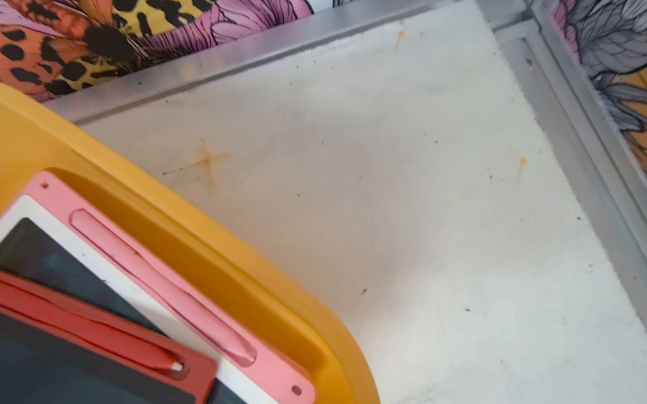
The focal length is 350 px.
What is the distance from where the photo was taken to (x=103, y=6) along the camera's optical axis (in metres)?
0.231

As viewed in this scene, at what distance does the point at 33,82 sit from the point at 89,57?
0.141ft

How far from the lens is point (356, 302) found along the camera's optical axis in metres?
0.191

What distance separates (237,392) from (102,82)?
0.238 metres

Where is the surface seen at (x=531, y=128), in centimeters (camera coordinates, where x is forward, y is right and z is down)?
(21.8, 13.3, -4.3)

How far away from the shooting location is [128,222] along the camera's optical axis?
0.635ft

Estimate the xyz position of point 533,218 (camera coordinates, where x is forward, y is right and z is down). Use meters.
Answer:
(0.199, 0.125, 0.010)

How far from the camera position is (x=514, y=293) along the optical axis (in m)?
0.188

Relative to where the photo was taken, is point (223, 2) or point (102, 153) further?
point (223, 2)

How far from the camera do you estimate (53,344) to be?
0.561 ft

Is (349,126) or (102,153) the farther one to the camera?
(349,126)

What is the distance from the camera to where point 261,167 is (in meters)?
0.222

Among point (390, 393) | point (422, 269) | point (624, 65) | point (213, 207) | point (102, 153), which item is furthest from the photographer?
point (624, 65)

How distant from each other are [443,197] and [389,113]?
6.3 centimetres

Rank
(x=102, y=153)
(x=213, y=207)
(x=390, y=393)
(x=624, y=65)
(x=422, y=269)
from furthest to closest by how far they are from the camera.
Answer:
(x=624, y=65) > (x=213, y=207) > (x=422, y=269) > (x=390, y=393) > (x=102, y=153)

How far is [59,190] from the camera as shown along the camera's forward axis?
0.660 ft

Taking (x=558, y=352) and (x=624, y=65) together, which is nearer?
(x=558, y=352)

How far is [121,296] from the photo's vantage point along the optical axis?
18.0 centimetres

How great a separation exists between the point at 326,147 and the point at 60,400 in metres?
0.186

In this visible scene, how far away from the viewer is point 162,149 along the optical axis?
0.755ft

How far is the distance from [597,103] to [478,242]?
15.7 cm

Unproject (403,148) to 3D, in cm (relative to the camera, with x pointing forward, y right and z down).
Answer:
(22.1, 5.1, -3.1)

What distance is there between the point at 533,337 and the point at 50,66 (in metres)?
0.345
